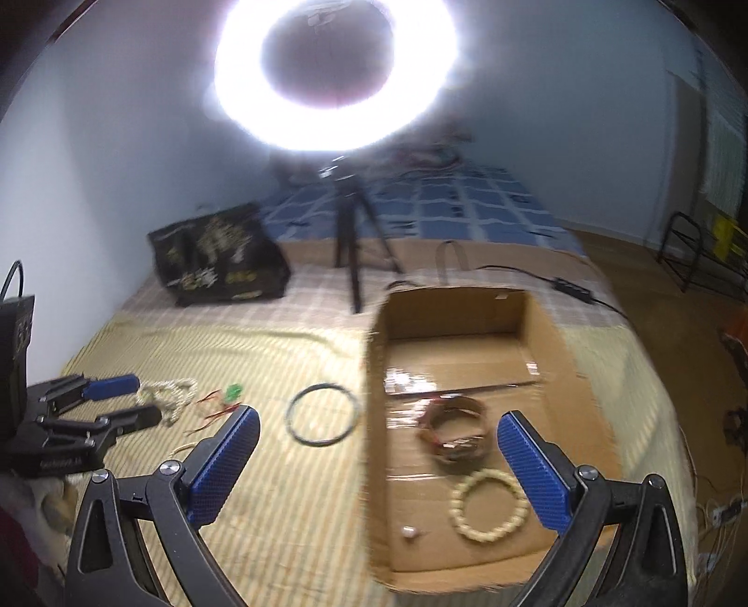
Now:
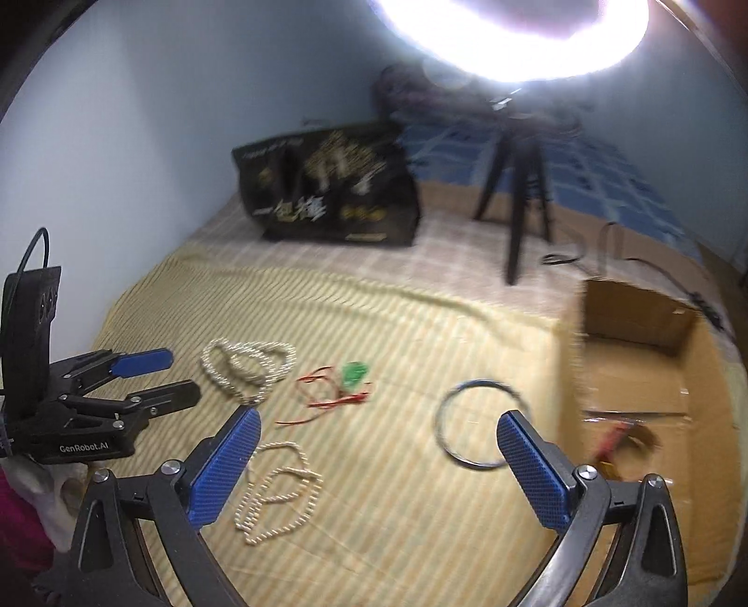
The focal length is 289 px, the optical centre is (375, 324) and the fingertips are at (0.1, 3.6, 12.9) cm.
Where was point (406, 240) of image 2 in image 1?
[277, 293]
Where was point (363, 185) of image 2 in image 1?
[238, 255]
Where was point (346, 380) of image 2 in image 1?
[228, 397]
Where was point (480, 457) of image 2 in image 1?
[318, 437]
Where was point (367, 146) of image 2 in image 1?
[238, 224]
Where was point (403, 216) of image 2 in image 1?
[269, 275]
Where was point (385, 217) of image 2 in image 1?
[257, 277]
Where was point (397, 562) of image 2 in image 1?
[266, 519]
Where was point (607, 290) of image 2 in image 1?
[411, 297]
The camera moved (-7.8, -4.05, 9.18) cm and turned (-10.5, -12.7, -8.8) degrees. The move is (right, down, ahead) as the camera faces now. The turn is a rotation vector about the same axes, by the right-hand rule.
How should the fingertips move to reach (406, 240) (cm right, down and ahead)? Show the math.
Match in image 1: (277, 293)
Lens distortion: too large to triangulate
Estimated depth ≈ 32.8 cm
Right of the camera ≈ 3.6 cm
Down from the camera ≈ -9.9 cm
Offset = (right, down, depth) − fingertips = (3.6, -9.9, 32.8) − (0.1, 3.6, 12.9) = (3.5, -13.5, 19.9) cm
Between the fingers? no
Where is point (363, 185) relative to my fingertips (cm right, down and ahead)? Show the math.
Match in image 1: (238, 255)
Lens distortion: too large to triangulate
Estimated depth ≈ 29.3 cm
Right of the camera ≈ -1.4 cm
Down from the camera ≈ -15.5 cm
Offset = (right, down, depth) − fingertips = (-1.4, -15.5, 29.3) − (0.1, 3.6, 12.9) = (-1.5, -19.1, 16.4) cm
Between the fingers? no
